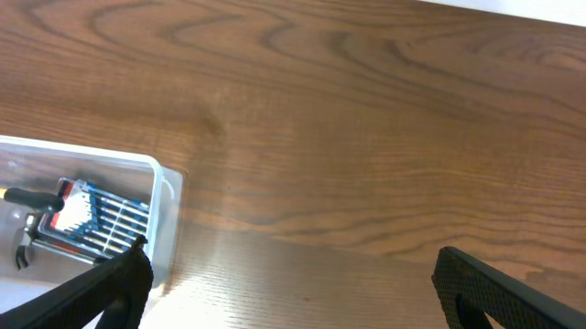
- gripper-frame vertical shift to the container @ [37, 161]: 9 centimetres down
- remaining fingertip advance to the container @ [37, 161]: 28 centimetres
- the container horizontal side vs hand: left
